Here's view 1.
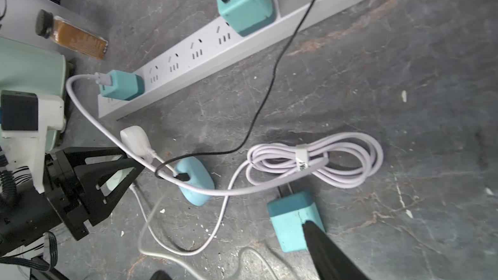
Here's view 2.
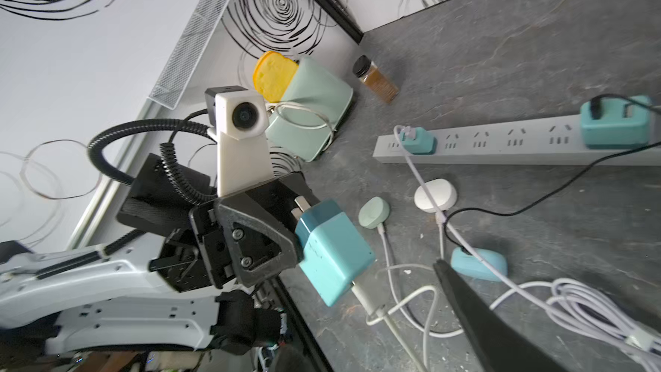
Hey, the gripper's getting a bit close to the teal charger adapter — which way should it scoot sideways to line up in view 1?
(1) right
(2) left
(2)

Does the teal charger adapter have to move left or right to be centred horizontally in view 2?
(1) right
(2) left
(2)

